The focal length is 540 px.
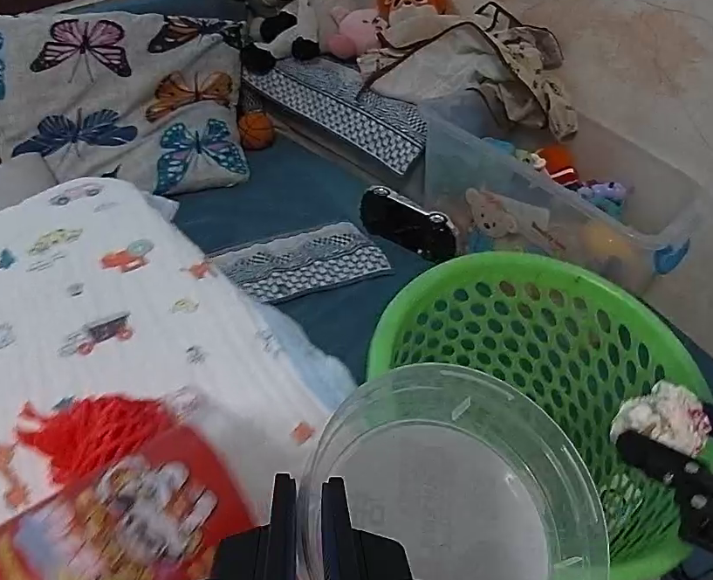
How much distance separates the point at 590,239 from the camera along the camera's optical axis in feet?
2.253

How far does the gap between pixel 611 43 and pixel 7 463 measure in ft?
3.285

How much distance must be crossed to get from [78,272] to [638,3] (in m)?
0.902

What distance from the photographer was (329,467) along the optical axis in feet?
0.435

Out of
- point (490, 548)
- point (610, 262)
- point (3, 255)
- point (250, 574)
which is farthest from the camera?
point (610, 262)

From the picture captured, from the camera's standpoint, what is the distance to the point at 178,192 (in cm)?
100.8

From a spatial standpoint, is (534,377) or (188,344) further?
(534,377)

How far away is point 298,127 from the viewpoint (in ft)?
3.884

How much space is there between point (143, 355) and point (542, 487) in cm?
26.9

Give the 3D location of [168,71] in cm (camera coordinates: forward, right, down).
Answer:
(104.0, -38.6, -48.0)

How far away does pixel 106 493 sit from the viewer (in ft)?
0.557

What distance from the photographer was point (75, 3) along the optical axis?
3.648 ft

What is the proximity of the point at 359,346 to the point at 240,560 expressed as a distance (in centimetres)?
67.6

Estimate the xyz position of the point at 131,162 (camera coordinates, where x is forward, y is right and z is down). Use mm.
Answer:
(969, -431, -259)

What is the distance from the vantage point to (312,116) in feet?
3.657

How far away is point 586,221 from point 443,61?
1.505ft

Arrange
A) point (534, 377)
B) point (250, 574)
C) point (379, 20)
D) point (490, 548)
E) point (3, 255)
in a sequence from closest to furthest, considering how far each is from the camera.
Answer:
point (250, 574) < point (490, 548) < point (3, 255) < point (534, 377) < point (379, 20)

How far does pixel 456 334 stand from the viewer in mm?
446

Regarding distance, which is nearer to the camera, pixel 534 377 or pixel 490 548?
pixel 490 548

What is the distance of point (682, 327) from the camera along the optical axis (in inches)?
34.58

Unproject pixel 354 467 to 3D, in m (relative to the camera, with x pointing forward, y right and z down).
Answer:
(0.135, 0.000, 0.046)

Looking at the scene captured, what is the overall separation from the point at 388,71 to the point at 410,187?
0.248 metres

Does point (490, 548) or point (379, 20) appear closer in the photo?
point (490, 548)
